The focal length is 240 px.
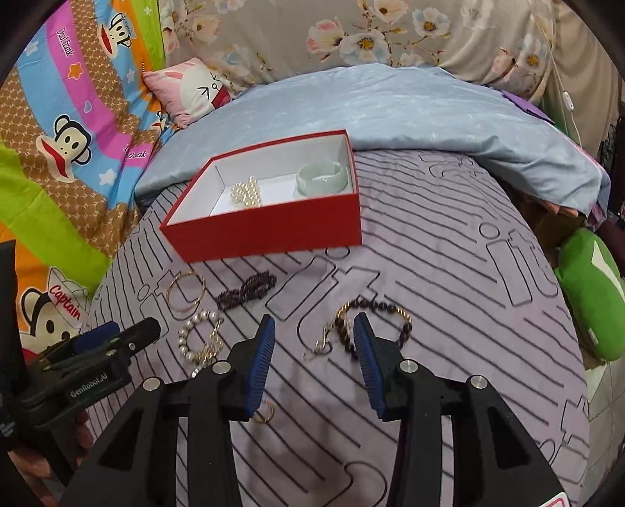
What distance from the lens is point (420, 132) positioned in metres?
0.358

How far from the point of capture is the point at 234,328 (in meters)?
0.222

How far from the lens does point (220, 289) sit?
0.837ft

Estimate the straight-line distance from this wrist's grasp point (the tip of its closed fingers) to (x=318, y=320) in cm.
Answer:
8.3

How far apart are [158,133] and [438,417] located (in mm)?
958

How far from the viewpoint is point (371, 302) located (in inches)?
8.23

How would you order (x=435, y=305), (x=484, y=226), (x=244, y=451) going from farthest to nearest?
(x=484, y=226)
(x=435, y=305)
(x=244, y=451)

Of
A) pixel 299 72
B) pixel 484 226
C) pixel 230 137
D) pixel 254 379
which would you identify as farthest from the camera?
pixel 299 72

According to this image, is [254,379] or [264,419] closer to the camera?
[254,379]

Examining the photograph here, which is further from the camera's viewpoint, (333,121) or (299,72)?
(299,72)

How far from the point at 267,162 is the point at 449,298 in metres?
0.330

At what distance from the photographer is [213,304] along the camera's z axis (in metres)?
0.245

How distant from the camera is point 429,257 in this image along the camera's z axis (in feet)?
0.734

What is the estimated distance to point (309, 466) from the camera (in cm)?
13.1

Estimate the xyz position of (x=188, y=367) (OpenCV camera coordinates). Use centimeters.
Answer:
(-12.4, 10.4, 20.1)

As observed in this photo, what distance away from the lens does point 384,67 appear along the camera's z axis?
0.780 metres

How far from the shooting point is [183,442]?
148 mm

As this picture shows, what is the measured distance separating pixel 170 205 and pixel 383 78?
2.745ft

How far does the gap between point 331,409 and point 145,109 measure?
3.539 feet

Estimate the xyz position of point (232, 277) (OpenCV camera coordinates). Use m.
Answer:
(-0.092, 0.017, 0.262)

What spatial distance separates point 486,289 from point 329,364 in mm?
160

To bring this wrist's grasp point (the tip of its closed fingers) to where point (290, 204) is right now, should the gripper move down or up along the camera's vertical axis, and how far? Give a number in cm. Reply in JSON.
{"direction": "up", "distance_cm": 8.9}

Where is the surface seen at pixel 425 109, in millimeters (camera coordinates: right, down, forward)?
(263, -360, 440)

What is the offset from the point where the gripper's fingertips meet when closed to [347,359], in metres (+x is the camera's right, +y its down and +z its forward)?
(0.026, 0.041, 0.053)

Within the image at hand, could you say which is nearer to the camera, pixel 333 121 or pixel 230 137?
pixel 333 121

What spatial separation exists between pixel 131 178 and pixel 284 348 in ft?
2.068

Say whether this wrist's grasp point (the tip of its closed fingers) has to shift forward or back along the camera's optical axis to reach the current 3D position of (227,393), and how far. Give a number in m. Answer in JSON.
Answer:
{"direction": "back", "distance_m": 0.063}
